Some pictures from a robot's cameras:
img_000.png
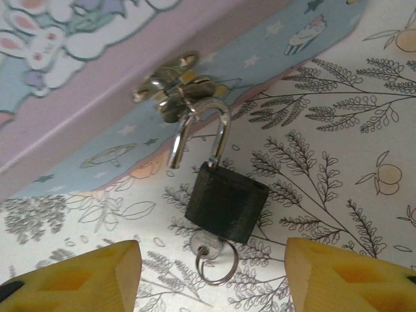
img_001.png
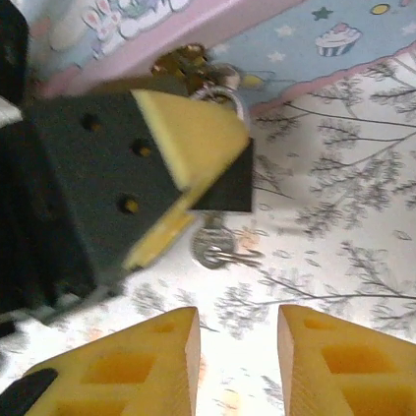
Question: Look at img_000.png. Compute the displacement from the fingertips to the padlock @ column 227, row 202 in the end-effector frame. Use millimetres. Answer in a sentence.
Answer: Getting the fingertips onto the padlock @ column 227, row 202 requires moving 6 millimeters right, 8 millimeters up and 20 millimeters forward.

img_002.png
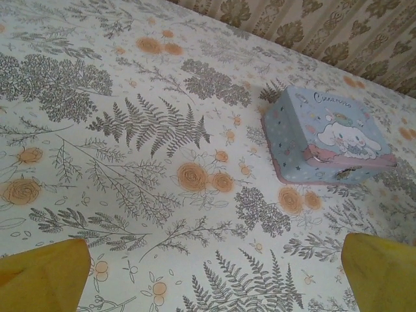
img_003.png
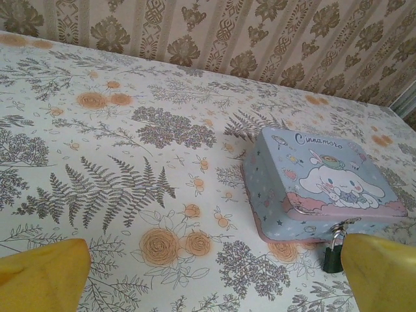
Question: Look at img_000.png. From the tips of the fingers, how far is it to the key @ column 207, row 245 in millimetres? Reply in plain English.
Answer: Straight-line range from the fingertips to the key @ column 207, row 245: 36 millimeters.

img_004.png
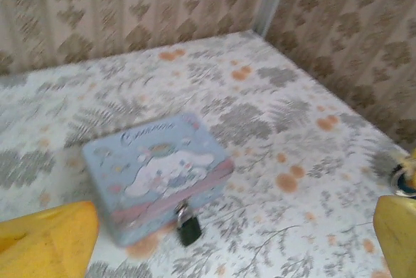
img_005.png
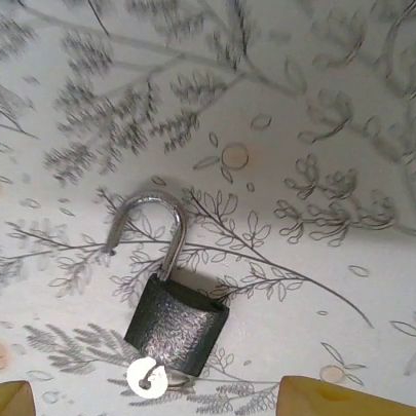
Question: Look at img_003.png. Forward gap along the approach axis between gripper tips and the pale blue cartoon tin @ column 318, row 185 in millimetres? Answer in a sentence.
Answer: In the gripper's forward direction, the gap from the tips to the pale blue cartoon tin @ column 318, row 185 measures 174 millimeters.

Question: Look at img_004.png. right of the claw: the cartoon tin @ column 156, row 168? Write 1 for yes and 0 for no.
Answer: 0

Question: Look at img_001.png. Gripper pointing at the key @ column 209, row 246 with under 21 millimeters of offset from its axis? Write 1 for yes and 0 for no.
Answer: 0

